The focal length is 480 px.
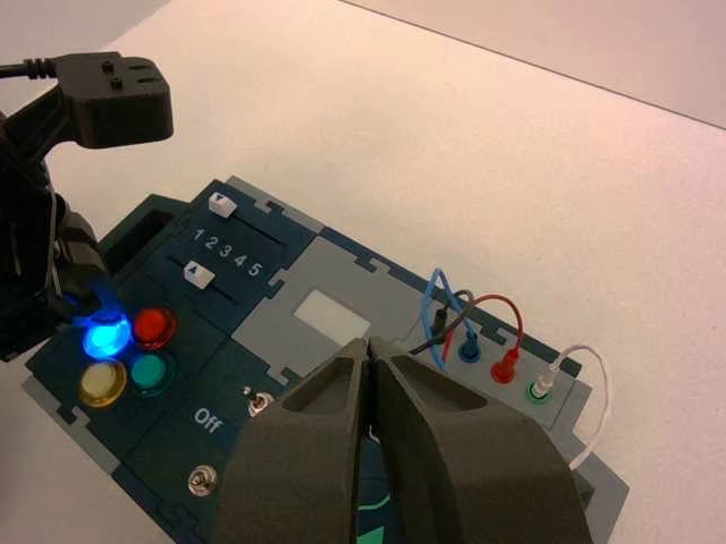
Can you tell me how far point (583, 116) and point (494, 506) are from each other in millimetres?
451

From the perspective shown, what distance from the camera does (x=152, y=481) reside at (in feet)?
0.929

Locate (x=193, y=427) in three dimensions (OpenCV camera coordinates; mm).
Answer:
(-107, 98, 298)

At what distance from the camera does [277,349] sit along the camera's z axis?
32.2 cm

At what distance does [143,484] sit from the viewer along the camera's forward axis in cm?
28.2

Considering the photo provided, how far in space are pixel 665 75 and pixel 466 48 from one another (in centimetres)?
19.0

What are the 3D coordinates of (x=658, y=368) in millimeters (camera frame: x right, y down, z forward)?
(192, 63, 322)

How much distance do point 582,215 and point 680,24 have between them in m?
0.167

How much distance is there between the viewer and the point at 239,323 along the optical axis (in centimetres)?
33.3

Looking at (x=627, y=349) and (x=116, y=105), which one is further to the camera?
(x=627, y=349)

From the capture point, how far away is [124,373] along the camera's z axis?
0.317 metres

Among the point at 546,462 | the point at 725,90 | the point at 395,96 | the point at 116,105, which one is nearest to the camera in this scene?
the point at 546,462

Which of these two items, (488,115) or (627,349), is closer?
(627,349)

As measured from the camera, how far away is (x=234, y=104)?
1.713ft

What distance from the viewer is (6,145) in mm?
211

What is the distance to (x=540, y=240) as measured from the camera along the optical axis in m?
0.381

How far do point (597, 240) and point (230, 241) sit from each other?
0.921 feet

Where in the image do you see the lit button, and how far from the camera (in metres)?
(106, 336), 0.310 metres
